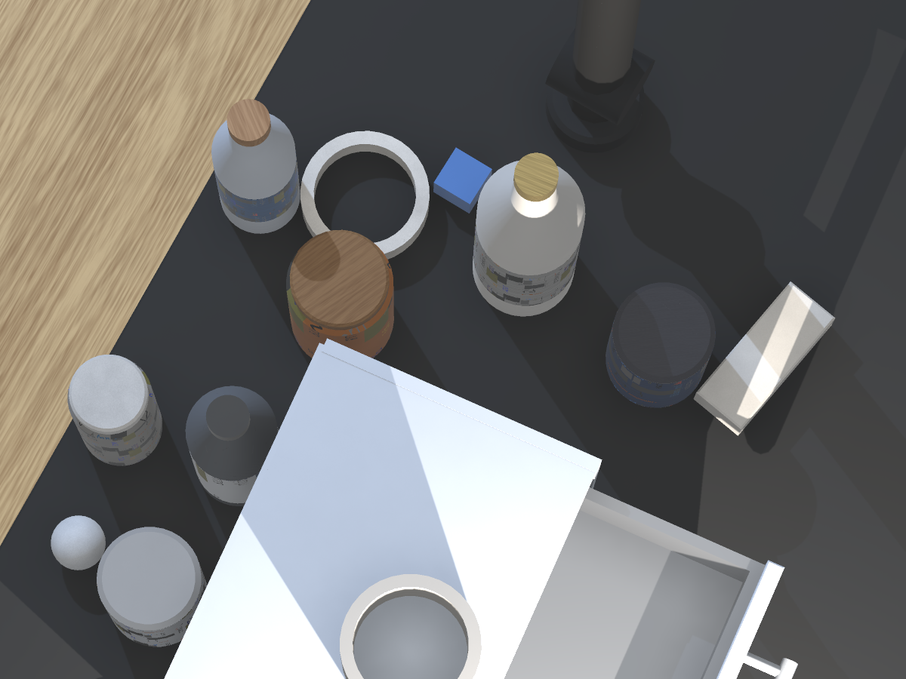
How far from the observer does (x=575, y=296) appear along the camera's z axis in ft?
9.854

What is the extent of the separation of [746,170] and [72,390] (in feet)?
1.793

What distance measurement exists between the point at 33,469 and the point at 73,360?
0.110 meters

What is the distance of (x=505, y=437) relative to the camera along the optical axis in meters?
2.709

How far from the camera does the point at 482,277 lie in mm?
2945

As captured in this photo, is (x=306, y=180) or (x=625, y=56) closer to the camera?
(x=625, y=56)

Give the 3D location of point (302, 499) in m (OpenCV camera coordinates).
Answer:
(-0.101, 0.107, 2.700)

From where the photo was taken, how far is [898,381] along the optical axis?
9.823ft

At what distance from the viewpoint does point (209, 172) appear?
3834 mm

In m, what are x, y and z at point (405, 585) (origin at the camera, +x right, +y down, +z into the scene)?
(-0.031, 0.161, 2.642)

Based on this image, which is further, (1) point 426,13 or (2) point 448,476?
(1) point 426,13

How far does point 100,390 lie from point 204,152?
1022mm

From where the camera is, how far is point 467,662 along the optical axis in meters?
2.633

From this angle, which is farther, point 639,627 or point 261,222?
point 261,222

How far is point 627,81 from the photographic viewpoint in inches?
114.20

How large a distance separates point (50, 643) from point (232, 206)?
347 mm

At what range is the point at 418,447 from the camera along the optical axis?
106.59 inches

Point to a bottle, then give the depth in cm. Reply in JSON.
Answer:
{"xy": [528, 235], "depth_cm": 278.9}
